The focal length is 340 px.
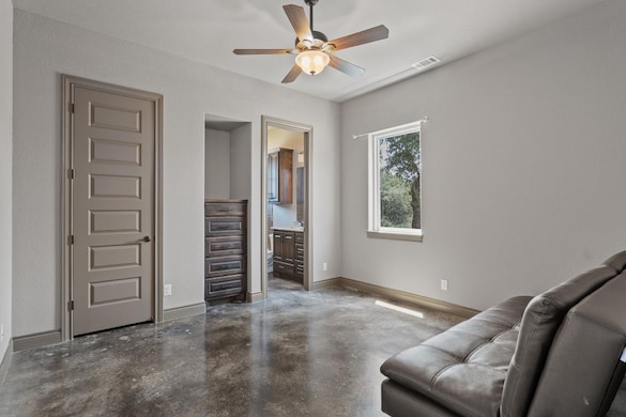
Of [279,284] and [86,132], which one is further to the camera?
[279,284]

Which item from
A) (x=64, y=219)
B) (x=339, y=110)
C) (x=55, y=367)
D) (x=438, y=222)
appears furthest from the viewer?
(x=339, y=110)

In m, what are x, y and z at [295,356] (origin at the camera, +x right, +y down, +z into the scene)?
(-0.14, 1.23, 2.82)

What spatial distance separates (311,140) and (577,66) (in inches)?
124

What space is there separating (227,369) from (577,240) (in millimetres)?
3161

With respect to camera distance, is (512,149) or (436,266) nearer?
(512,149)

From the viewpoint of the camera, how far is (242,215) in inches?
175

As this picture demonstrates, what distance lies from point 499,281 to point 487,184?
3.37 feet

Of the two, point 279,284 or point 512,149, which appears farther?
point 279,284

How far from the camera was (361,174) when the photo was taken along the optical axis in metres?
5.08

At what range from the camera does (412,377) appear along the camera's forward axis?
1.53 metres

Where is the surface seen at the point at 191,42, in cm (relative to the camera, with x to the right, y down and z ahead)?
(-125, -171, 350)

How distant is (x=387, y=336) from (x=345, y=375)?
907 millimetres

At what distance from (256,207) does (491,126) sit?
292cm

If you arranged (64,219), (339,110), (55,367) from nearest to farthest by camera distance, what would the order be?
(55,367)
(64,219)
(339,110)

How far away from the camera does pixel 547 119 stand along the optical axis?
316cm

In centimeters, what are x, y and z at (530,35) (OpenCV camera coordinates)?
(210, -167, 326)

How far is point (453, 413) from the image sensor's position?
138cm

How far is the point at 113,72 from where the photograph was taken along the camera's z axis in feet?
11.2

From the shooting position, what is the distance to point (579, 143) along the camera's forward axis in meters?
2.95

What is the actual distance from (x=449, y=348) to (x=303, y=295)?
3127 millimetres

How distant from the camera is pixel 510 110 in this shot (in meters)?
3.41

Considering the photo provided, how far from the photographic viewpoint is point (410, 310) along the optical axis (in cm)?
402
